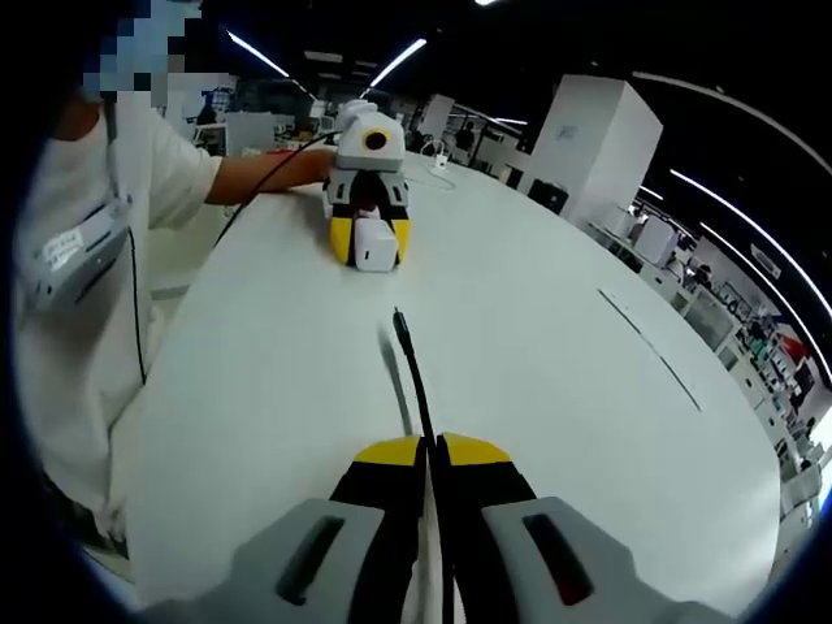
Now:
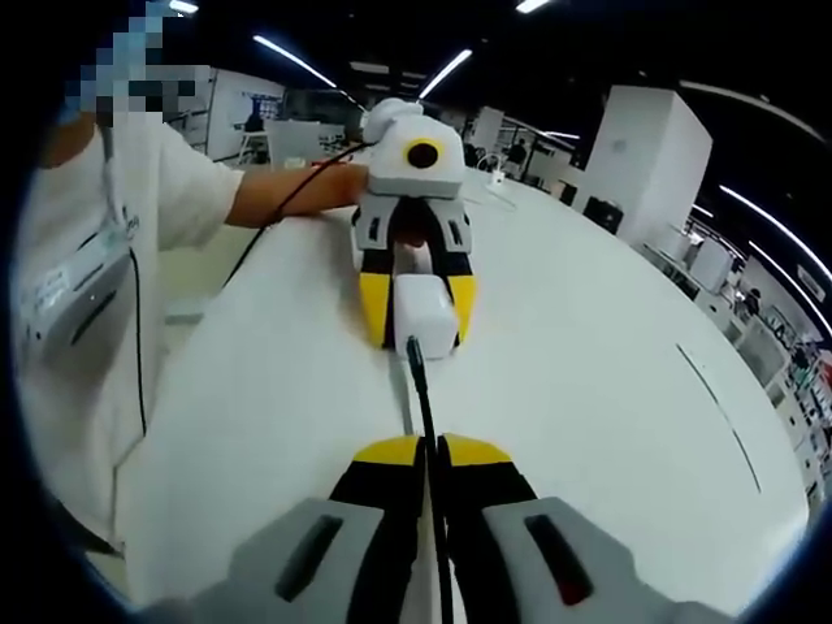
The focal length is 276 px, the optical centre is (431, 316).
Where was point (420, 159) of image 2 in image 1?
[374, 143]
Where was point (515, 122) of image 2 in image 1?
[465, 109]
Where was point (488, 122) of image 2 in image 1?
[438, 109]
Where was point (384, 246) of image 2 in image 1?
[347, 202]
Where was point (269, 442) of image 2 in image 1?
[277, 316]
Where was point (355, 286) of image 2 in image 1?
[326, 232]
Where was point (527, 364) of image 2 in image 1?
[453, 281]
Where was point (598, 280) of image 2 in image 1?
[525, 240]
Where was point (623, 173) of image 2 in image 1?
[569, 157]
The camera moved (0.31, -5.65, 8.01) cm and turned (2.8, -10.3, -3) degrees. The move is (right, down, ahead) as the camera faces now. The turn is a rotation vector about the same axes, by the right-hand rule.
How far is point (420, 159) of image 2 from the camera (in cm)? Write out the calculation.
In image 1: (374, 143)
Lens distortion: too large to triangulate
Depth: about 17.6 cm
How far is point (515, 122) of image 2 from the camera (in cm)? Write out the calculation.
In image 1: (465, 109)
Lens distortion: too large to triangulate
Depth: about 470.9 cm
